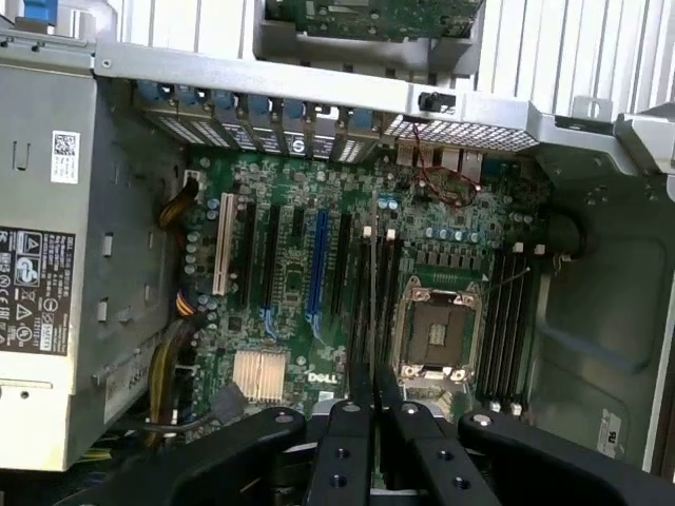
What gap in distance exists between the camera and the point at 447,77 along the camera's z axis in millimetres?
385

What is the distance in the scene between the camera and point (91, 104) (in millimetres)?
208

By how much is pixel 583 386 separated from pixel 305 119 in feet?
0.942

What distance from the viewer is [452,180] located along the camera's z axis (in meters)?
0.367

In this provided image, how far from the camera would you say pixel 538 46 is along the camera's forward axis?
1.279ft

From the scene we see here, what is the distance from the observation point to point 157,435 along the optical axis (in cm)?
30.0

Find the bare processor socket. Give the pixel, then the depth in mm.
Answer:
(434, 331), 380 mm

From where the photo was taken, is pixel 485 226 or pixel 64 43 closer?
pixel 64 43

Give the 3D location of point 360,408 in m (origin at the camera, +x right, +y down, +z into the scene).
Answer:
(0.006, 0.040, 0.109)

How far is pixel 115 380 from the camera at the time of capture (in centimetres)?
27.1

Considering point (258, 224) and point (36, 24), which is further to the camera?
point (258, 224)

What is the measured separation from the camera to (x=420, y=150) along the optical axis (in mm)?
350

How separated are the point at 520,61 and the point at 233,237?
0.314 m

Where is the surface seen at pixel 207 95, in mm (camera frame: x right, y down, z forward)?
(-76, -95, 242)

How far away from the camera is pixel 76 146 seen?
0.686ft

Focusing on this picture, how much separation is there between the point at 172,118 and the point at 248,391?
0.229 m

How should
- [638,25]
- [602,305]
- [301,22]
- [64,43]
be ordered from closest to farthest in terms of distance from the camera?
1. [64,43]
2. [602,305]
3. [301,22]
4. [638,25]

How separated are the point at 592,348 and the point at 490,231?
0.126 m
